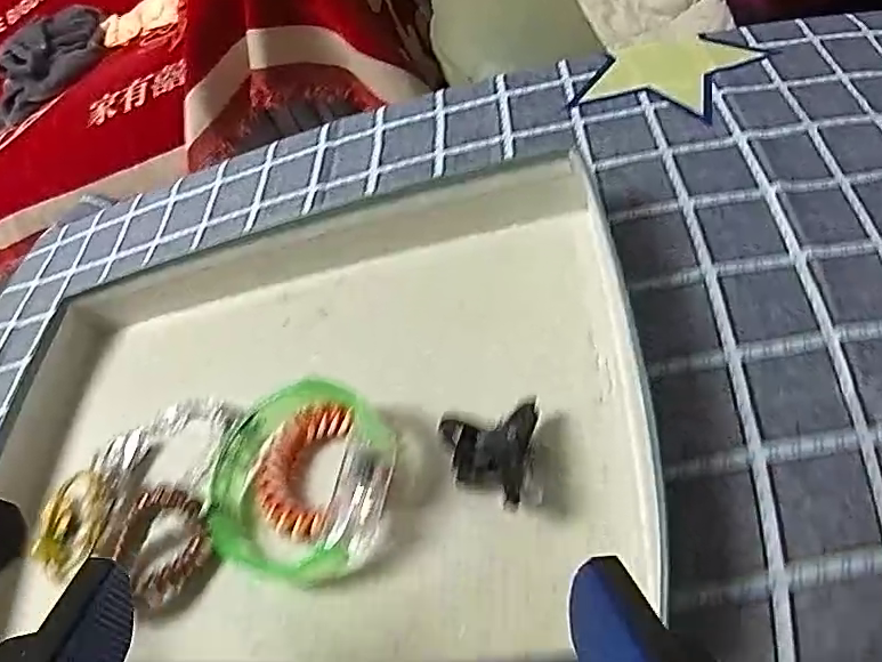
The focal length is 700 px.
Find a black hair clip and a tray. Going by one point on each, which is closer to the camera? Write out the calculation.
Black hair clip: at (484, 454), depth ~ 22.0 cm
Tray: at (471, 295), depth ~ 29.3 cm
Compare the depths: 22.0 < 29.3
Closer: black hair clip
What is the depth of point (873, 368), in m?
0.192
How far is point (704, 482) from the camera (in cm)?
20.0
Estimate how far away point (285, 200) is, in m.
0.407
